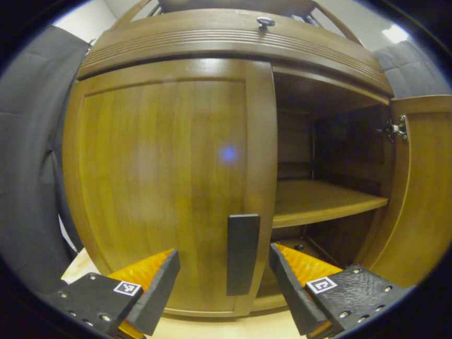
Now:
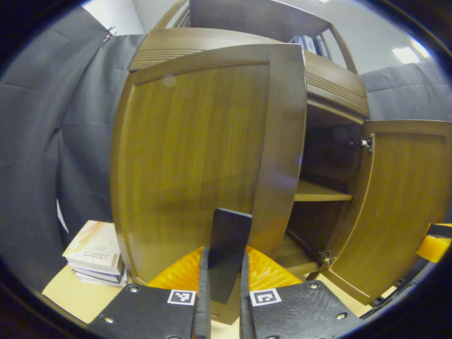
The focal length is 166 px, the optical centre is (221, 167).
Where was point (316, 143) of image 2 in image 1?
[334, 135]
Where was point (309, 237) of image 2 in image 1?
[335, 249]
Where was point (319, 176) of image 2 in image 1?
[342, 176]
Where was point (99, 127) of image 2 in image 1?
hidden
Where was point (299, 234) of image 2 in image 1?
[323, 245]
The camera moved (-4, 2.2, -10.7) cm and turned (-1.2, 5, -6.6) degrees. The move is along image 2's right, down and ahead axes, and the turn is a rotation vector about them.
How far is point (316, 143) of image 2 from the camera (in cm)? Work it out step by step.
In image 1: (334, 135)
Lens distortion: too large to triangulate
Depth ≈ 55.7 cm
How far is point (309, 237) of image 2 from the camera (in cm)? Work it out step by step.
In image 1: (335, 249)
Lens distortion: too large to triangulate
Depth ≈ 50.8 cm
